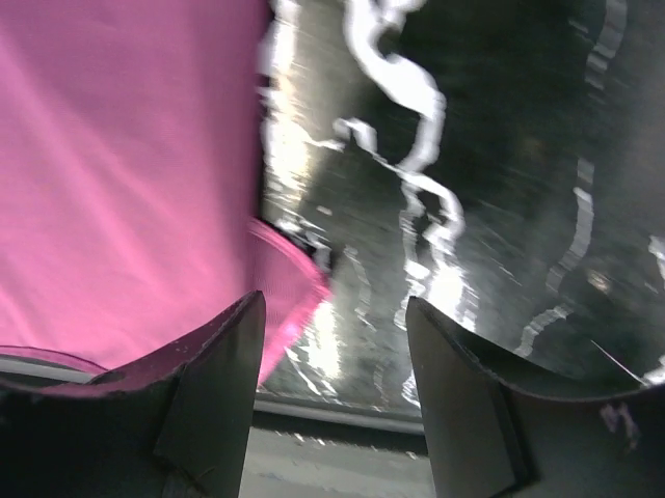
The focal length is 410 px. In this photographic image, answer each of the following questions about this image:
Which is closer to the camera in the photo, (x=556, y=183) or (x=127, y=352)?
(x=556, y=183)

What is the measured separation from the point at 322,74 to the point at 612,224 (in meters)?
0.105

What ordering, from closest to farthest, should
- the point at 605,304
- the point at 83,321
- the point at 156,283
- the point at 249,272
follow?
1. the point at 605,304
2. the point at 249,272
3. the point at 156,283
4. the point at 83,321

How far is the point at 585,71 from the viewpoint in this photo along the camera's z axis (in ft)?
0.354

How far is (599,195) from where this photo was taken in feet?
0.417

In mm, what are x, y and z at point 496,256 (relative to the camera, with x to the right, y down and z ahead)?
(59, 1, 149)

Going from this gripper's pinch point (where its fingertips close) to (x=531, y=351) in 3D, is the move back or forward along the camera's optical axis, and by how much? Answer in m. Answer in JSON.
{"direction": "forward", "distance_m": 0.025}

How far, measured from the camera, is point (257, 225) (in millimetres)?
161

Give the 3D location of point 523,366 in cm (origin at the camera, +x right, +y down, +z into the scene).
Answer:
(3.8, 2.3, 8.2)

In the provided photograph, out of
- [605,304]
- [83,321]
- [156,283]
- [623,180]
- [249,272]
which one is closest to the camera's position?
[623,180]

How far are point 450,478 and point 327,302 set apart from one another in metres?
0.101

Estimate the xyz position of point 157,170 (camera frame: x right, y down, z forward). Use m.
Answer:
(-0.071, -0.033, 0.160)

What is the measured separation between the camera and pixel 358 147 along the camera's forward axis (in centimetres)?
13.6

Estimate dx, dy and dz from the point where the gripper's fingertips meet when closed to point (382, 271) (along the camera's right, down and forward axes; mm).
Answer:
(21, -12, 17)

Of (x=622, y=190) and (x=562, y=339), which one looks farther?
(x=562, y=339)

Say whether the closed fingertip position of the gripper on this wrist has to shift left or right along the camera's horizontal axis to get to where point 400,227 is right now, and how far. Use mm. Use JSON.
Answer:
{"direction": "right", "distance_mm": 25}

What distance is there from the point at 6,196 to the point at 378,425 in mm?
230

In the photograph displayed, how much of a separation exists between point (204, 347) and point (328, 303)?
0.307ft

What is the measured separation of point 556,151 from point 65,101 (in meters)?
0.172

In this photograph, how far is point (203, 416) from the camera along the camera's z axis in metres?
0.084

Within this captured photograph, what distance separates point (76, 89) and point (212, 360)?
12.1cm

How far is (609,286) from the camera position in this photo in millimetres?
146

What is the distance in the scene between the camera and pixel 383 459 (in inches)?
10.09

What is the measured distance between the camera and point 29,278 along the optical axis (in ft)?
0.740

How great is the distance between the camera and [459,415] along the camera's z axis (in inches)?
3.36

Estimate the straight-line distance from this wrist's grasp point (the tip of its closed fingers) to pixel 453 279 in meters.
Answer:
0.050
